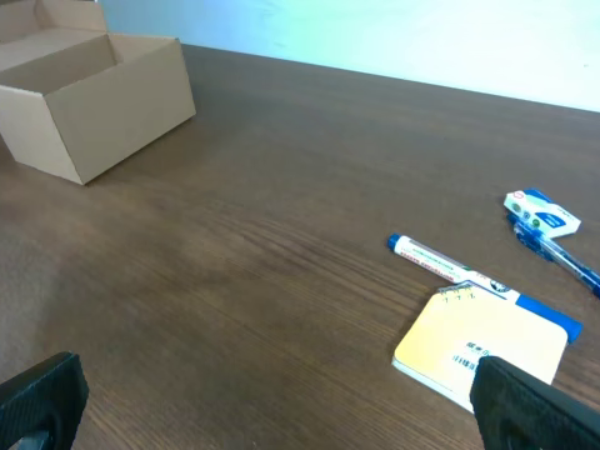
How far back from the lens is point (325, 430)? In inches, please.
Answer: Around 9.1 inches.
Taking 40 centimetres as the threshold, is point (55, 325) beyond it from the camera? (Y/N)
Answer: N.
